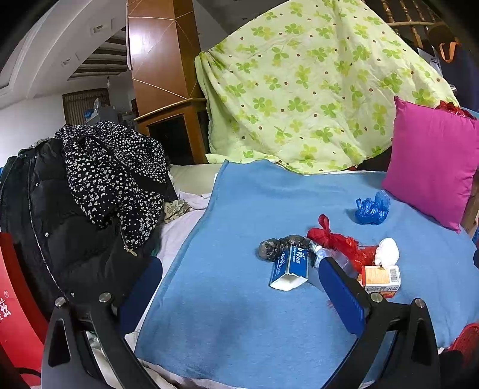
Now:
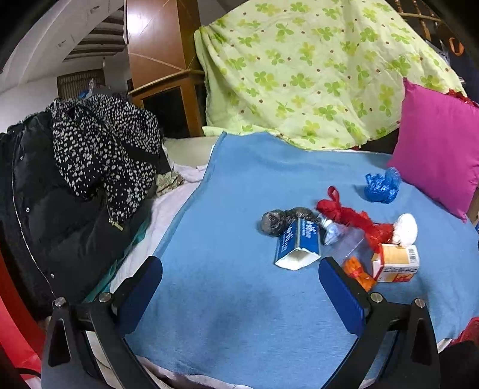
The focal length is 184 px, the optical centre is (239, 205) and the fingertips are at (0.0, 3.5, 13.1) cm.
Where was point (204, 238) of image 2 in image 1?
[209, 263]
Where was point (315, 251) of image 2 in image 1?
[303, 275]
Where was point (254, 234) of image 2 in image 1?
[252, 259]
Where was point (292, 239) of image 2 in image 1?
[284, 265]
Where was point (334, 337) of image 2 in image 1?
[321, 348]
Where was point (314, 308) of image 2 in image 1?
[304, 323]
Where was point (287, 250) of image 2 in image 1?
[279, 274]
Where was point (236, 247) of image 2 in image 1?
[237, 271]
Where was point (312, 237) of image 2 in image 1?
[302, 262]
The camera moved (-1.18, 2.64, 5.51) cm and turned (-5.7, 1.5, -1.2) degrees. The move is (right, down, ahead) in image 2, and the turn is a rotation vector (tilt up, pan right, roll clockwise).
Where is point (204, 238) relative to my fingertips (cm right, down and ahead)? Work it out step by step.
In image 1: (209, 263)
Lens distortion: small
Without the rotation = (209, 263) rotated by (5.7, -1.5, 1.2) degrees = (204, 243)
Shift in y = 243 - 238 = 5 px, too small to triangulate
Depth ≈ 38.5 cm
Right of the camera = (x - centre x) × depth / focal length = (204 - 239) × 38.5 / 184 = -7.3 cm
Down from the camera = (y - centre y) × depth / focal length = (238 - 205) × 38.5 / 184 = 6.9 cm
Offset = (right, down, depth) - fingertips = (-7.3, 6.9, 38.5) - (0.0, 3.5, 13.1) = (-7.3, 3.4, 25.4) cm
Between the fingers? no
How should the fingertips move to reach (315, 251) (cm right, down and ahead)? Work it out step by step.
In image 1: (303, 275)
Lens distortion: small
Without the rotation = (303, 275) rotated by (5.7, -1.5, 1.2) degrees = (294, 255)
Shift in x = 294 - 315 = -21 px
Pixels from centre = 294 - 239 = 55 px
Depth = (focal length × move right - pixels from centre × move ahead) / shift = (184 × (-1.18) - 55 × 5.51) / (-21) = (-217.12 - 303.05) / (-21) = -520.17 / (-21) = 24.8 cm
Right of the camera ≈ 11.3 cm
Down from the camera ≈ 6.7 cm
Offset = (right, down, depth) - fingertips = (11.3, 6.7, 24.8) - (0.0, 3.5, 13.1) = (11.3, 3.2, 11.7) cm
Between the fingers? no
